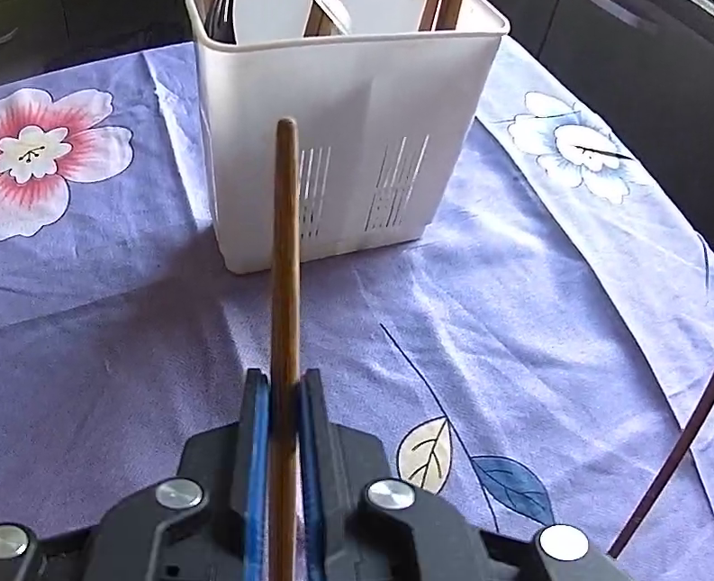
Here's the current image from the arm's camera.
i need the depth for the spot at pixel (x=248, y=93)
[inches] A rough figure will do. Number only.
8
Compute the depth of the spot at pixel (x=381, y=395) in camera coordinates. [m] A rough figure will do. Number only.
0.30
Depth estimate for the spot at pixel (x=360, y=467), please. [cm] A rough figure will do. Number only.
9
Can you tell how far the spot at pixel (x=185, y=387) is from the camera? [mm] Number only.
281
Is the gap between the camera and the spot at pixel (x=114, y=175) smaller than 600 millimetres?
Yes.
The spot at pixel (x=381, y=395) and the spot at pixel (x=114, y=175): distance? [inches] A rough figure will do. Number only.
9
